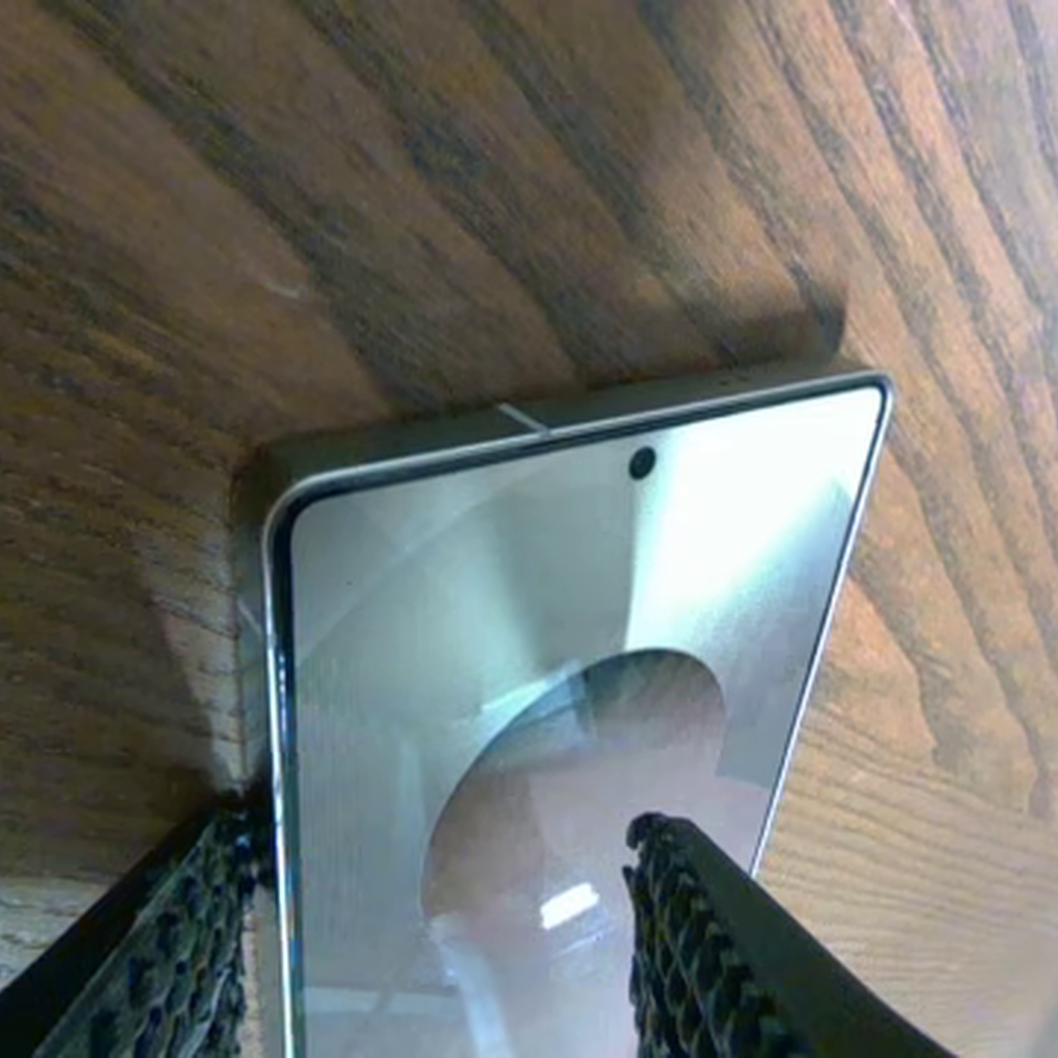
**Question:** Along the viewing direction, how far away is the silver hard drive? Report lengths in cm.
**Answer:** Roughly 9.2 centimeters.

